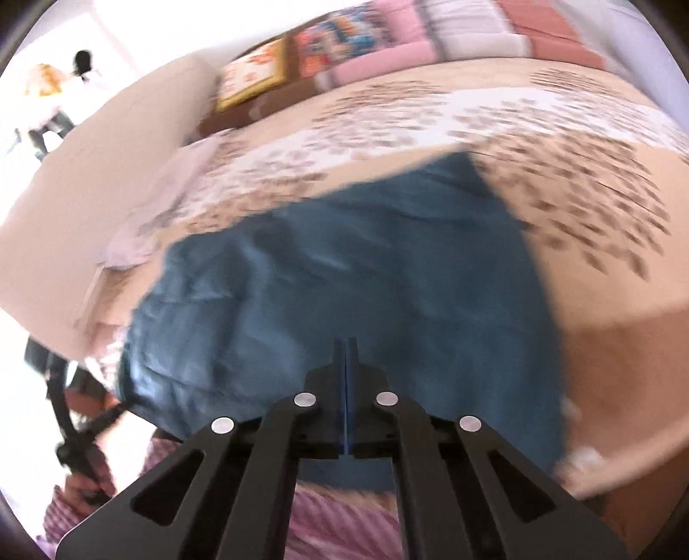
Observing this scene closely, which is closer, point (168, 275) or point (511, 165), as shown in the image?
point (511, 165)

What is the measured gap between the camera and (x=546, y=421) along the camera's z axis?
4.64 inches

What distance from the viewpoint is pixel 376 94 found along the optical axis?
0.569 m

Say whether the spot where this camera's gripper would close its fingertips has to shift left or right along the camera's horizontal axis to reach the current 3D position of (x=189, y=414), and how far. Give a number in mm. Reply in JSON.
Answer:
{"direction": "left", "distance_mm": 163}

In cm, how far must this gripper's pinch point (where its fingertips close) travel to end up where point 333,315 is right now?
9.5

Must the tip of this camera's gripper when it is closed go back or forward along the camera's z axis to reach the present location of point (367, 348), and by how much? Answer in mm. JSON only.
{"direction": "forward", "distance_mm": 69}

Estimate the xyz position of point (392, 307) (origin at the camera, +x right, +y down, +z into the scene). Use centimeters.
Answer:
(4.1, 1.9, 21.1)

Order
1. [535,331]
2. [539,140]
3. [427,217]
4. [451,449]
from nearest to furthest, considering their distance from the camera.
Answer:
[451,449], [535,331], [427,217], [539,140]

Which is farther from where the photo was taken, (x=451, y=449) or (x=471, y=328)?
(x=471, y=328)

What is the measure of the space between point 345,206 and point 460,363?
20.9cm

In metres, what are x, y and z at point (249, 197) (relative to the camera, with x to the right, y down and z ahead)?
(-0.193, -0.182, 0.520)

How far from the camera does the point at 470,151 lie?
33.1 cm

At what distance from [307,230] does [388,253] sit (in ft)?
0.344

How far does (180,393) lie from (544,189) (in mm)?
495

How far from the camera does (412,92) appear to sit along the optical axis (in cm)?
50.3

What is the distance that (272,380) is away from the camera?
0.209 meters

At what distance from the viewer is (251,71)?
0.851 meters

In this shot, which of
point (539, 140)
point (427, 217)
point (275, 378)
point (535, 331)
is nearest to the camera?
point (535, 331)

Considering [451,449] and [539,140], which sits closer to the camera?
[451,449]

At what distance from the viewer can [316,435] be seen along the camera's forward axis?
0.066 meters

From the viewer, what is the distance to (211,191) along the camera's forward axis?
653 millimetres

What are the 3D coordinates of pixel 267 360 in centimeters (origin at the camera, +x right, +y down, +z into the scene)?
(-6.5, 6.7, 22.0)

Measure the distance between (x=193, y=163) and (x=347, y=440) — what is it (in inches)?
41.42

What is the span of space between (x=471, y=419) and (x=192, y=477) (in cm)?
8.2

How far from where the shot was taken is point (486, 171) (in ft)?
0.983

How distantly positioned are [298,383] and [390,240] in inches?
6.02

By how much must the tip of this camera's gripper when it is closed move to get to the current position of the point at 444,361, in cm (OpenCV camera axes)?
(7.2, 1.9, 4.6)
